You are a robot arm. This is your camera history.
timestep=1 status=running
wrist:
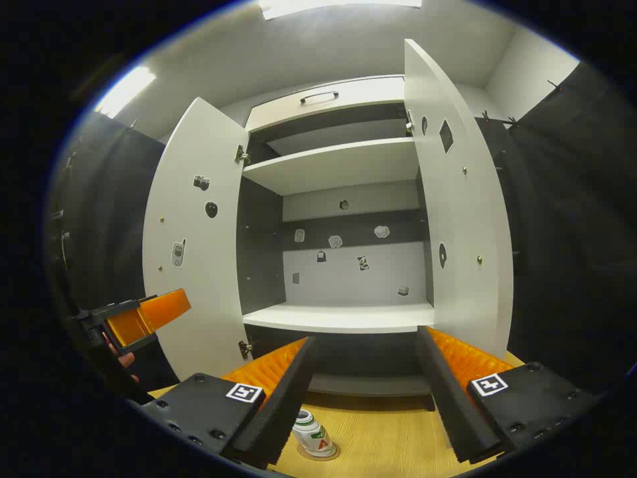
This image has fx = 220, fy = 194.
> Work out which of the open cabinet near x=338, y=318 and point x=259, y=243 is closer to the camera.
the open cabinet near x=338, y=318
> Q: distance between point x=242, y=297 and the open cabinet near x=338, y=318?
about 26.0 cm
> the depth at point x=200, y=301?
about 38.3 cm
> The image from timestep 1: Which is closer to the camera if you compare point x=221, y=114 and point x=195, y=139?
point x=195, y=139
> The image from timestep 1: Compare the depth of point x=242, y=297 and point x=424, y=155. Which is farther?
point x=242, y=297
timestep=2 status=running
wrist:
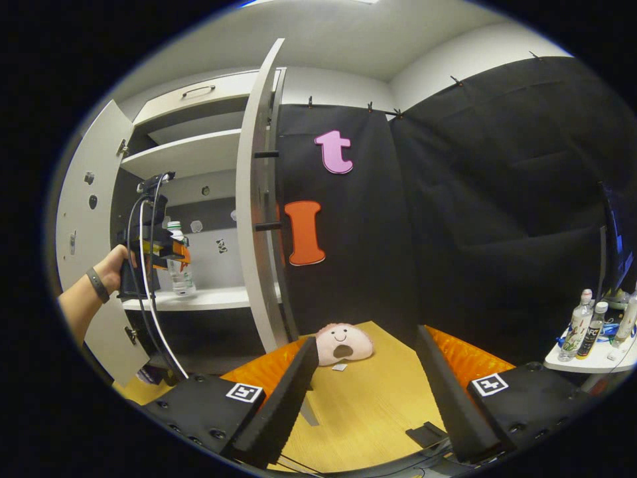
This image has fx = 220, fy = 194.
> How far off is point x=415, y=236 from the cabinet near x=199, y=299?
about 98.9 cm
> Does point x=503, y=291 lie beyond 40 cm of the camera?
yes
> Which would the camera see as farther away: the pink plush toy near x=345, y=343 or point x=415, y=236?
point x=415, y=236
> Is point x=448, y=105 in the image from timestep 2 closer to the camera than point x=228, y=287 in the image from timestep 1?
no
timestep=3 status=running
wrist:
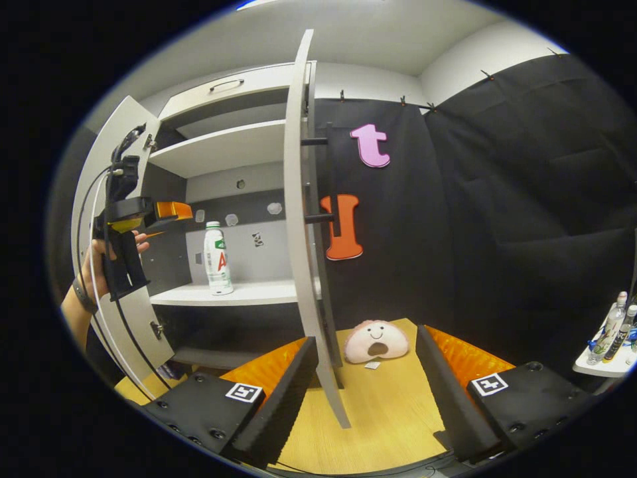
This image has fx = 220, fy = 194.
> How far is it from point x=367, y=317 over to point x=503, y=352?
about 72.1 cm
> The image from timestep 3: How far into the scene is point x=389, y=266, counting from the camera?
about 88.7 cm
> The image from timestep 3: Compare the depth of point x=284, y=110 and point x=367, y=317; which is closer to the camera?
point x=284, y=110
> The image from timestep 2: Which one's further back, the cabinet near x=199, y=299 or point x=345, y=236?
point x=345, y=236
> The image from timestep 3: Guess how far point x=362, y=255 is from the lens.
about 88.4 cm
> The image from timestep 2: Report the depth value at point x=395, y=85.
about 155.7 cm
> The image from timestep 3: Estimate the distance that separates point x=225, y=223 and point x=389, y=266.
about 69.9 cm
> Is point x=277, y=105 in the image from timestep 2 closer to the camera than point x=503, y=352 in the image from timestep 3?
yes
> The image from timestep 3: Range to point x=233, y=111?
about 51.8 cm
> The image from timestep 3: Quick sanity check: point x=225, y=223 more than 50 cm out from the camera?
yes
